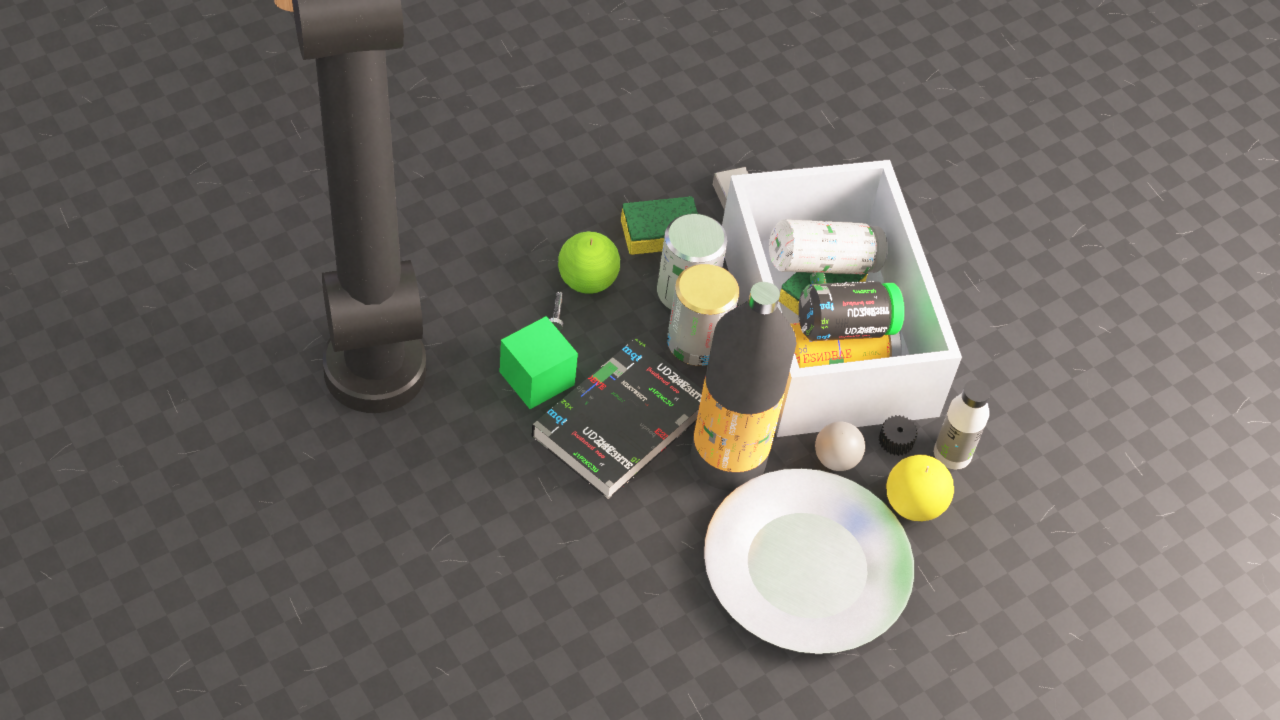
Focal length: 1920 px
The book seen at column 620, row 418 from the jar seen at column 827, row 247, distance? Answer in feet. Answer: Around 1.1 ft.
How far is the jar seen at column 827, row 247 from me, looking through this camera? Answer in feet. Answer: Estimated at 7.5 ft.
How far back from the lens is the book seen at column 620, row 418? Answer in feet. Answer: It's roughly 7.2 ft from the lens.
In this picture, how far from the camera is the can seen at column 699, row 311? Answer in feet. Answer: Its depth is about 7.2 ft.
